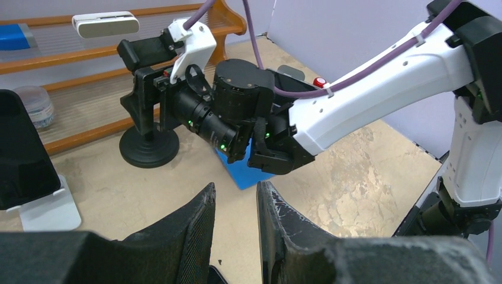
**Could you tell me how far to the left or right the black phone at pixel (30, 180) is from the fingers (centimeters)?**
29.4 cm left

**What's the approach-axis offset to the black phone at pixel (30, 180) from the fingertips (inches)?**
roughly 4.4 in

